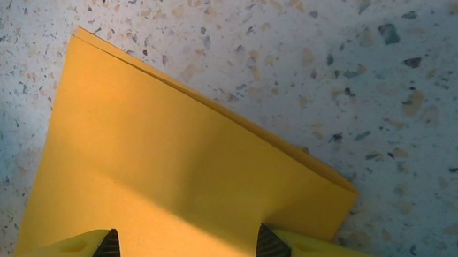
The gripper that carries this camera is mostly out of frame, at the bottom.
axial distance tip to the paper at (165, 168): 2 cm
